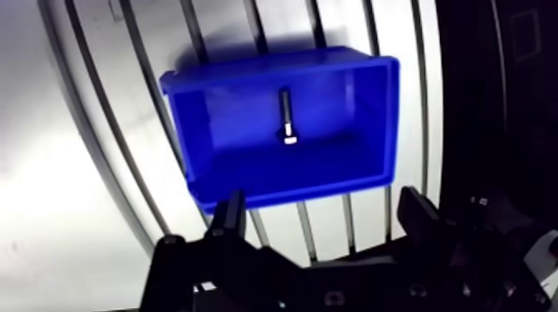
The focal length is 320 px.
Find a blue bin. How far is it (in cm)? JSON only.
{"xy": [340, 81], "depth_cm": 27.6}
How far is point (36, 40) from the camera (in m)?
0.214
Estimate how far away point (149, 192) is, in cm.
31.6
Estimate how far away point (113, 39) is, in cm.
23.5
